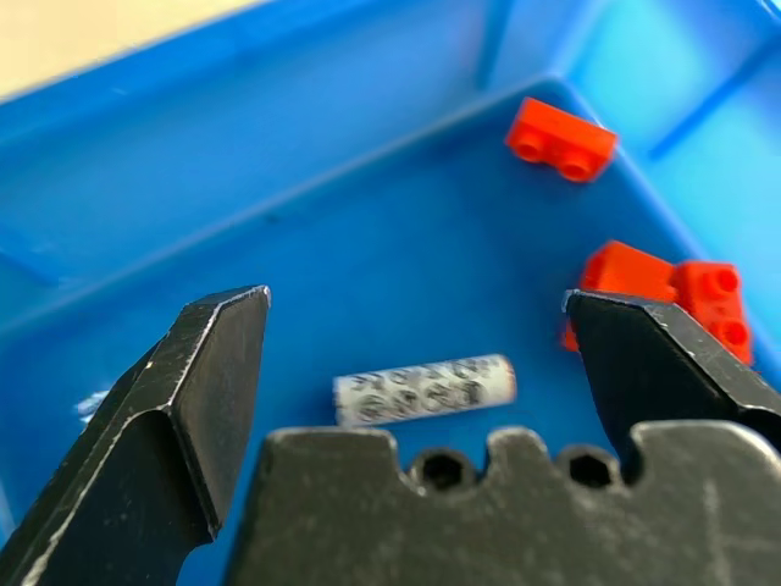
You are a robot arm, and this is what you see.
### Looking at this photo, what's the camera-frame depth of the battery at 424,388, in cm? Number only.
12.7

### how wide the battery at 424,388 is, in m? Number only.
0.013

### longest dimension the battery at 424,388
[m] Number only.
0.049

